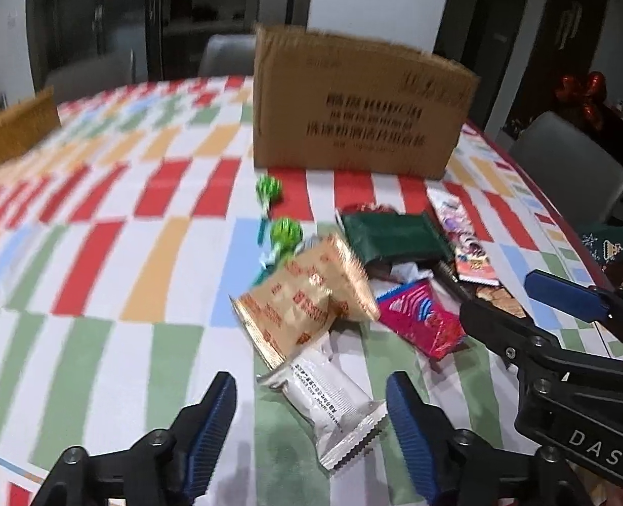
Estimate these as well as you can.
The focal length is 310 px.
How far into the scene is the surface at (541, 106), counting from the camera?
about 74.7 inches
So is the surface at (439, 279) further from the camera than 5 inches, would you say?
yes
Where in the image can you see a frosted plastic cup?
I can't spot any frosted plastic cup.
